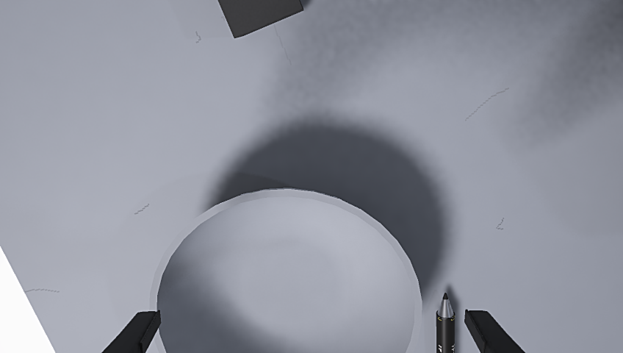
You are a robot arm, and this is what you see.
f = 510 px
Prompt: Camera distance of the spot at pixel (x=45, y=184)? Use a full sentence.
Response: The photo places the spot at pixel (x=45, y=184) at a depth of 22.6 centimeters.

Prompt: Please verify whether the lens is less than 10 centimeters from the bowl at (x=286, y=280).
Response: no

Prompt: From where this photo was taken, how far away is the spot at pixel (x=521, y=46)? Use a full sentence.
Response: In this image, the depth of the spot at pixel (x=521, y=46) is roughly 21.0 centimeters.

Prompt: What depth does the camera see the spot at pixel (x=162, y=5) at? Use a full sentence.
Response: The estimated depth of the spot at pixel (x=162, y=5) from the camera is 20.5 centimeters.

